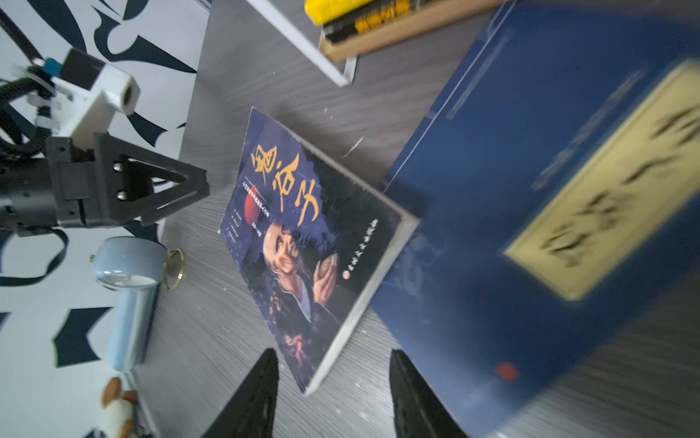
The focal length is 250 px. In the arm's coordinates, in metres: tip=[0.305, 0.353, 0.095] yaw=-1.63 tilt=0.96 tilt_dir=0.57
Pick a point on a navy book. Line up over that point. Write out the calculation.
Navy book: at (530, 212)
Spot straight below the gripper: (414, 337)
Error right in the picture ≈ 0.066 m
Error up in the picture ≈ 0.059 m
Picture right, in the arm's axes = (cos(yaw), sin(yaw)) = (cos(-1.63), sin(-1.63)) = (-0.059, -0.998)
Picture up, in the arm's axes = (-sin(yaw), cos(yaw)) = (0.998, -0.059)
Move = error right × picture right + error up × picture up = 0.066 × (-0.059, -0.998) + 0.059 × (0.998, -0.059) = (0.055, -0.069) m
Target = tip + move = (0.305, 0.353) + (0.055, -0.069) = (0.360, 0.284) m
Distance to move = √(0.055² + (-0.069)²) = 0.088 m
Lined up before moving (within 0.02 m)? 0.088 ≥ 0.02, so no
